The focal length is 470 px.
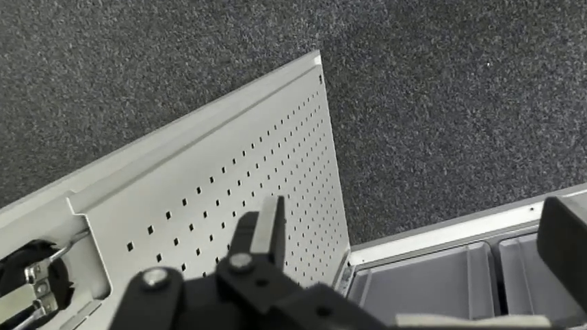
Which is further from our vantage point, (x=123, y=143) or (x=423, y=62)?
(x=123, y=143)

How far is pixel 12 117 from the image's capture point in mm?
1748

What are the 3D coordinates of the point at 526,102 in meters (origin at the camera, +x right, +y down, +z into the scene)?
(0.596, -0.159, 1.165)

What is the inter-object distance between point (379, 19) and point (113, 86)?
88.7 centimetres

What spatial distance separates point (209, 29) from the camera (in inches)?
53.99

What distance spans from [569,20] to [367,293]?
2.816 feet

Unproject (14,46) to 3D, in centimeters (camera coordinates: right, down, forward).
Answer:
(-94.0, -40.1, 162.7)

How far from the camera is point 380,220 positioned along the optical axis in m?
1.421

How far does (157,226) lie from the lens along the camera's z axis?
0.581 metres

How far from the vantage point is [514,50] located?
1128mm

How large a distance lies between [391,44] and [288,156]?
457 mm

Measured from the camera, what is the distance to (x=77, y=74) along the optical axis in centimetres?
158.5

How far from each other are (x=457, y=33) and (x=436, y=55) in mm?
73

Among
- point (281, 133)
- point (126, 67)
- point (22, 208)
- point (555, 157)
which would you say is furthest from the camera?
point (126, 67)

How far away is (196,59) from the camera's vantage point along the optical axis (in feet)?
4.660

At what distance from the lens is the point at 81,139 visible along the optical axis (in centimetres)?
168.1

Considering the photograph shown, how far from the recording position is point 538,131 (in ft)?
3.871

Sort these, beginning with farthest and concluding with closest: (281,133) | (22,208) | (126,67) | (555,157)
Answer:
(126,67)
(555,157)
(281,133)
(22,208)

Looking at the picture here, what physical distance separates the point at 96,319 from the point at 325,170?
827 mm

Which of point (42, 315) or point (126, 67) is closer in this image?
point (42, 315)

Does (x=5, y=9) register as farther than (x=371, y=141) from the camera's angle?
Yes

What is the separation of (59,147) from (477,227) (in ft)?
4.730

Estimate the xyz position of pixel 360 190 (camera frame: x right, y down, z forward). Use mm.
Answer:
(205, 76, 1404)
